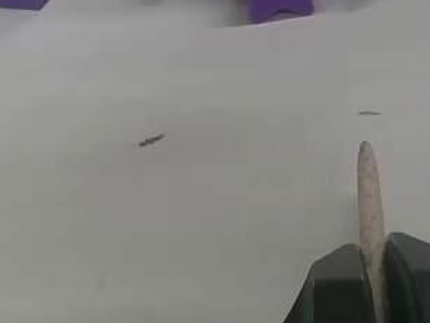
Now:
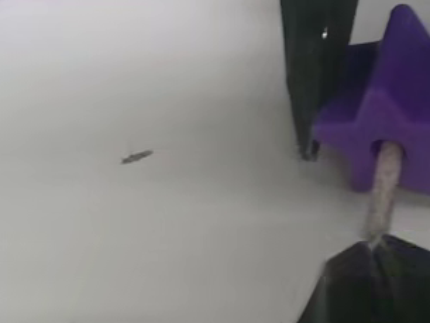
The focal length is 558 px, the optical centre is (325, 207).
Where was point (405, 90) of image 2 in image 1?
moved
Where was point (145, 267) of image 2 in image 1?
[160, 232]
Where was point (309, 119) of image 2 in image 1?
moved
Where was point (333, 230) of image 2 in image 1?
[320, 194]
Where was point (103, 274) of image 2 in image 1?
[125, 239]
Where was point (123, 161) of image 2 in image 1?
[141, 147]
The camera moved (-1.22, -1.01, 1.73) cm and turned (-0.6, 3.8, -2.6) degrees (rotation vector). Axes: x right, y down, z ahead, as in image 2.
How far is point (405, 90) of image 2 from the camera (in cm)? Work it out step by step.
Match in image 1: it moved, so can't triangulate
Depth by eye ≈ 10.7 cm
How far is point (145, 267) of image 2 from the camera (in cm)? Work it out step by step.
Match in image 1: (160, 232)
Lens distortion: small
Without the rotation = (160, 232) rotated by (0.6, -3.8, 2.6) degrees = (118, 218)
Disparity in y = 218 - 267 = -49 px
Pixels from centre = 218 - 207 = 11 px
Depth = (focal length * move down - pixels from centre * move ahead) / disparity = (558 * (-1.01) - 11 * 1.73) / (-49) = (-563.58 - 19.03) / (-49) = -582.61 / (-49) = 11.9 cm
